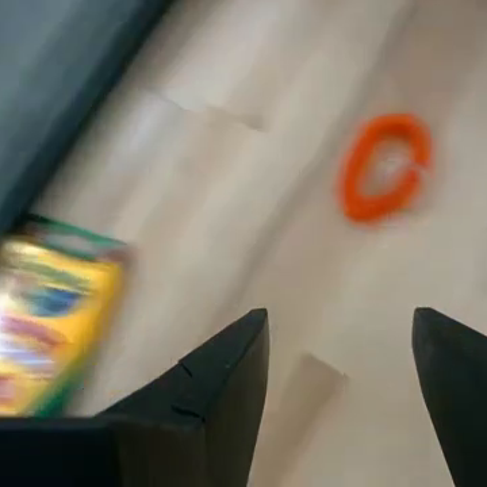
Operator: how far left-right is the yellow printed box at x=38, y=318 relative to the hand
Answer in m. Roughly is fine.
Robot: 0.16m left
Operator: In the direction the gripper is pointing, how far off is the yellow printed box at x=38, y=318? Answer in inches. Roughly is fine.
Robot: 4in
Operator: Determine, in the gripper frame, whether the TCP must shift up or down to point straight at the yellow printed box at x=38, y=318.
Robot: down
